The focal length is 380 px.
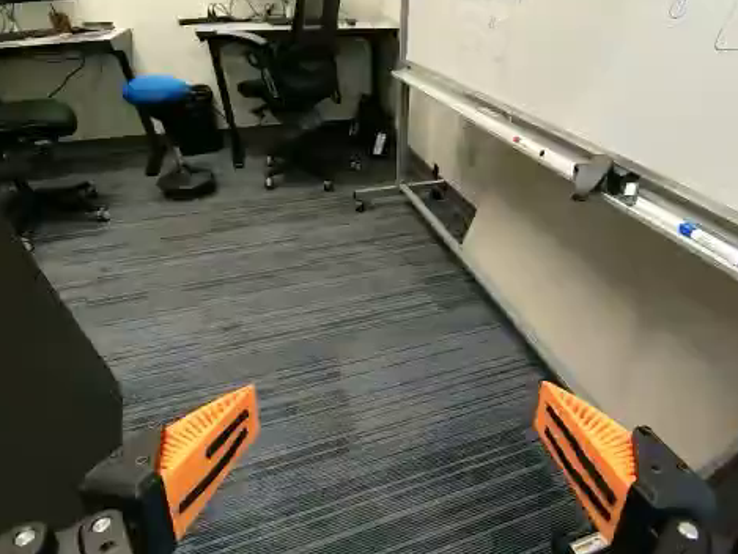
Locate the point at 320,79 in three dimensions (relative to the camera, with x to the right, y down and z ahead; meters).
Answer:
(-0.272, -1.114, 2.242)

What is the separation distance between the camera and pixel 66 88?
107.88 inches

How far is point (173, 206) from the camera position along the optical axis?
2.267 meters

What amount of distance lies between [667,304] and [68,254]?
2377 mm

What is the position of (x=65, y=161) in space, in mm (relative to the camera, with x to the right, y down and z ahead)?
(-2184, -826, 2868)

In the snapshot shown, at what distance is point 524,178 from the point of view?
1.327 metres

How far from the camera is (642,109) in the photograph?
0.733 m

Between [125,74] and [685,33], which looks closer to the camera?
[685,33]

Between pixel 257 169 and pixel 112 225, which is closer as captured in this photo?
pixel 112 225

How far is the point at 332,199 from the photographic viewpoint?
2.310 m

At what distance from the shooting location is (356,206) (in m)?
2.216

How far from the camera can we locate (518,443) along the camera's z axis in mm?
1017

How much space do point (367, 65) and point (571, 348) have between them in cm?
273.9

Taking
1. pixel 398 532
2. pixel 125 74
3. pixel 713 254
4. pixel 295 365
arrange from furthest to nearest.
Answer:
pixel 125 74
pixel 295 365
pixel 398 532
pixel 713 254

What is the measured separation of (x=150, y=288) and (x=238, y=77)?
2.019m

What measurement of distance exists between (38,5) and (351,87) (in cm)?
199.0

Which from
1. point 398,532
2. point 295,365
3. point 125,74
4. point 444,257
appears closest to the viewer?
point 398,532

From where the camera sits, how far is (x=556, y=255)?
119.5 cm

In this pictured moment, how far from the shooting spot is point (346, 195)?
234.1cm

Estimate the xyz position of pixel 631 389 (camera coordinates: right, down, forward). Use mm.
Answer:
(722, 308, 967)

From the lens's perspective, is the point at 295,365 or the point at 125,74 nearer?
the point at 295,365

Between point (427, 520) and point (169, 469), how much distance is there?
0.944m

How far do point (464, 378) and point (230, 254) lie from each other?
1.254 m
